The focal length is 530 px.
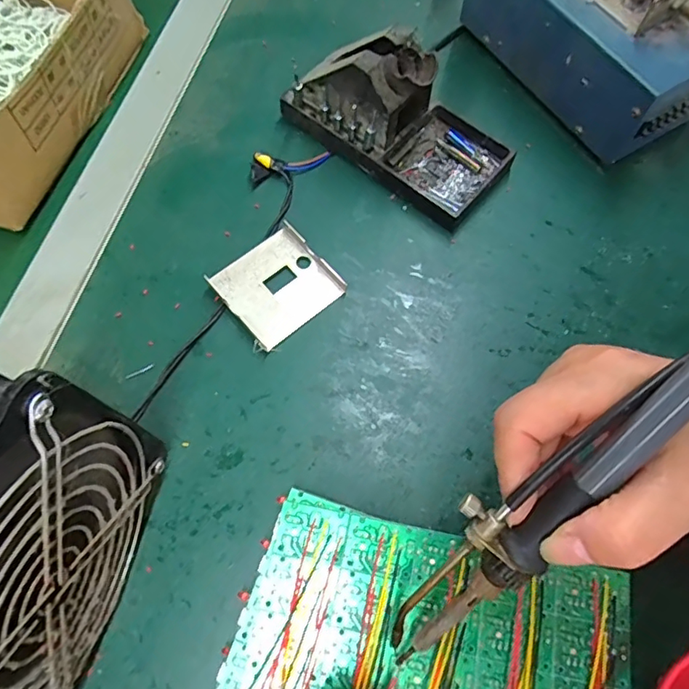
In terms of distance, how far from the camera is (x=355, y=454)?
1.016 feet

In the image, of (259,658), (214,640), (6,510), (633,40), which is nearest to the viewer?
(6,510)

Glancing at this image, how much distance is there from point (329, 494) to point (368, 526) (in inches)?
1.57

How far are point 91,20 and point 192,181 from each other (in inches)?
5.22

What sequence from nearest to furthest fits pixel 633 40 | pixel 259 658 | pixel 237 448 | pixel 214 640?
1. pixel 259 658
2. pixel 214 640
3. pixel 237 448
4. pixel 633 40

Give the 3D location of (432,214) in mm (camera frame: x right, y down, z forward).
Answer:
(62, -91, 370)

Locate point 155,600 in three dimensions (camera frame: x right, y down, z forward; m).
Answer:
(-0.101, 0.137, 0.281)

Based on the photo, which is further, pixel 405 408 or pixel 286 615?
pixel 405 408

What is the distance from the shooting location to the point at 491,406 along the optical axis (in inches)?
12.70

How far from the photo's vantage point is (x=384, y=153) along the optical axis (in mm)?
375

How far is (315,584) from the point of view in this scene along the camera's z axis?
0.848ft

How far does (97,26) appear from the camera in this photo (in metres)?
0.383

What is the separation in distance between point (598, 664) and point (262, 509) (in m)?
0.182

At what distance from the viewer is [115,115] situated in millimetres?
421

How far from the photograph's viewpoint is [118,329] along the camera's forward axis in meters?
0.340

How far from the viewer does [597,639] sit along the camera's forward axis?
250 mm

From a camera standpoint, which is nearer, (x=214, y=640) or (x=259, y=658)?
(x=259, y=658)

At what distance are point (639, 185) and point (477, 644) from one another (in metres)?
0.330

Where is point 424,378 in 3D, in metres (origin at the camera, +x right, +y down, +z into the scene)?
(0.050, 0.021, 0.329)

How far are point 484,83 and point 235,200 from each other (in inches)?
9.06

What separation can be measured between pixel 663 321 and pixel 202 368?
0.992 ft

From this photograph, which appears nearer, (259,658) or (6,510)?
(6,510)

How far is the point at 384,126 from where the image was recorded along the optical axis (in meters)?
0.357
